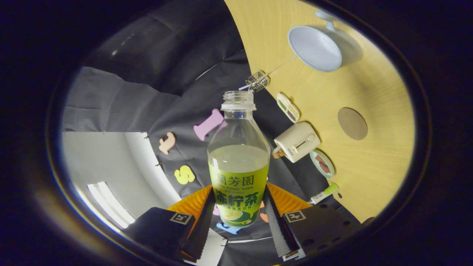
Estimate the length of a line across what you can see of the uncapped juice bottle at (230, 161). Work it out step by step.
True span: about 5.4 cm
Opposite edges: (208, 163), (269, 159)
Apparent span = sqrt((269 - 208)^2 + (163 - 159)^2) = 61 px
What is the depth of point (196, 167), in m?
0.981
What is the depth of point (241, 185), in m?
0.092
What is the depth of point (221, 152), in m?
0.095
